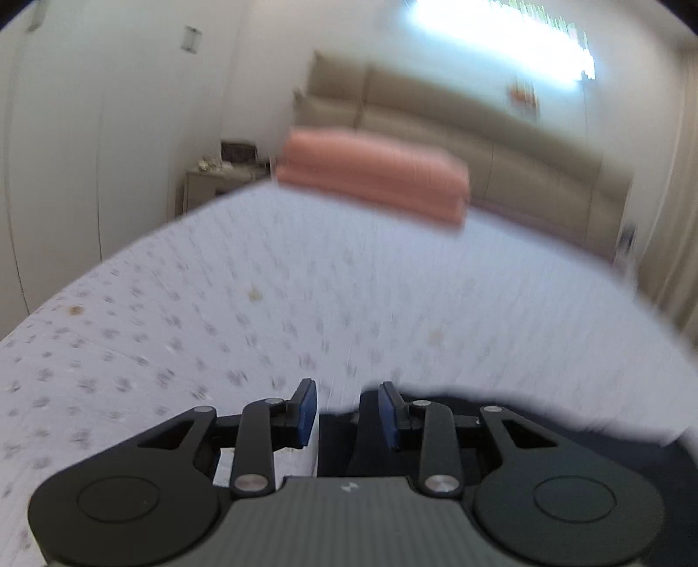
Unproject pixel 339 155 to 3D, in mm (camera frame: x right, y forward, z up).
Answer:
(-40, 900, 463)

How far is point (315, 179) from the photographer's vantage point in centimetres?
91.7

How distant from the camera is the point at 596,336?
585 mm

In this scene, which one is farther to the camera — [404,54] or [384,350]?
[404,54]

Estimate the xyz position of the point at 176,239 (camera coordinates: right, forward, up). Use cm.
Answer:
(-28.2, 45.8, 11.4)

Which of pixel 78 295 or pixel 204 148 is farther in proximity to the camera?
pixel 204 148

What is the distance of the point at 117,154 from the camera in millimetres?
838

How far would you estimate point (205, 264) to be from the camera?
415 mm

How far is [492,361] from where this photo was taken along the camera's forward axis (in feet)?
1.302

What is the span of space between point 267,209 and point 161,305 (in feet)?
1.443

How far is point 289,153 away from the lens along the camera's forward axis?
87.9 centimetres

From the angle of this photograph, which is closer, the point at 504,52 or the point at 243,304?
the point at 243,304

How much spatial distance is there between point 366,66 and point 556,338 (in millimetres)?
1420

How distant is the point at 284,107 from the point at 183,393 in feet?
5.593

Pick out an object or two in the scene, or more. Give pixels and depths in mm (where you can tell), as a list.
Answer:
- garment (589, 441)
- nightstand (218, 183): 1331 mm

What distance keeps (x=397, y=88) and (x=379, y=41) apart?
0.393 metres

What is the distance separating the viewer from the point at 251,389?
25.8cm

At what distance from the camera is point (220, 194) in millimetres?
1353
